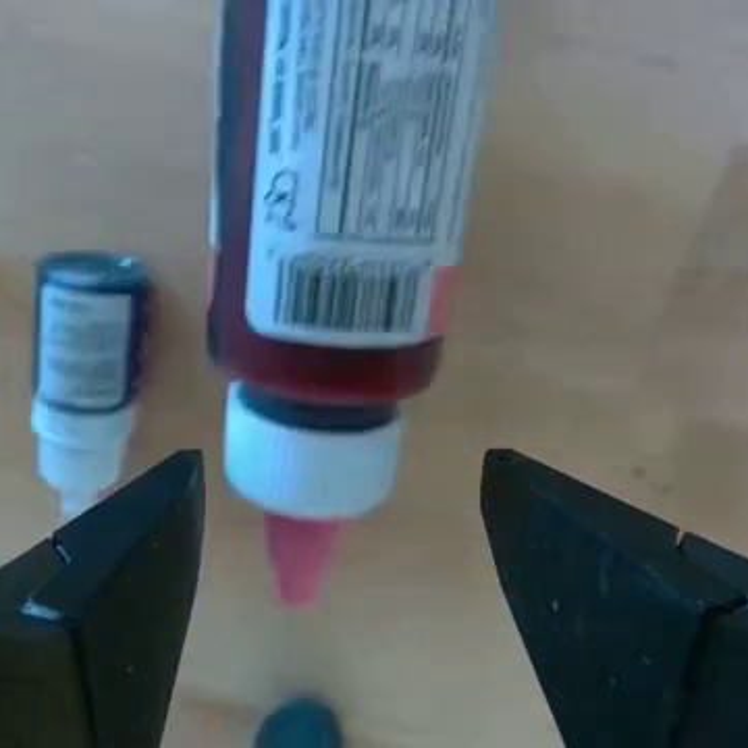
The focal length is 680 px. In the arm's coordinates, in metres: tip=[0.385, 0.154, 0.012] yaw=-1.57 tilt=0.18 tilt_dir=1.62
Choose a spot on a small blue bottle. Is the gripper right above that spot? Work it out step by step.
Small blue bottle: pixel (84, 356)
Where the gripper would land: (358, 487)
Error right in the image ≈ -0.045 m
Error up in the image ≈ 0.019 m
Image right, in the arm's axes = (cos(yaw), sin(yaw)) = (cos(-1.57), sin(-1.57)) = (0.001, -1.000)
Image up, in the arm's axes = (-sin(yaw), cos(yaw)) = (1.000, 0.001)
Move = error right × image right + error up × image up = -0.045 × (0.001, -1.000) + 0.019 × (1.000, 0.001) = (0.019, 0.045) m
New position = tip + move = (0.385, 0.154) + (0.019, 0.045) = (0.404, 0.199) m
Length of the move = √(0.019² + 0.045²) = 0.049 m
Lined up (within 0.02 m)? 0.049 ≥ 0.02, so no
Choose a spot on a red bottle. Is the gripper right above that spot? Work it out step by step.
Red bottle: pixel (339, 229)
Where the gripper would land: (358, 487)
Error right in the image ≈ -0.003 m
Error up in the image ≈ 0.043 m
Image right, in the arm's axes = (cos(yaw), sin(yaw)) = (cos(-1.57), sin(-1.57)) = (0.001, -1.000)
Image up, in the arm's axes = (-sin(yaw), cos(yaw)) = (1.000, 0.001)
Move = error right × image right + error up × image up = -0.003 × (0.001, -1.000) + 0.043 × (1.000, 0.001) = (0.043, 0.003) m
New position = tip + move = (0.385, 0.154) + (0.043, 0.003) = (0.428, 0.157) m
Length of the move = √(0.043² + 0.003²) = 0.043 m
Lined up (within 0.02 m)? 0.043 ≥ 0.02, so no
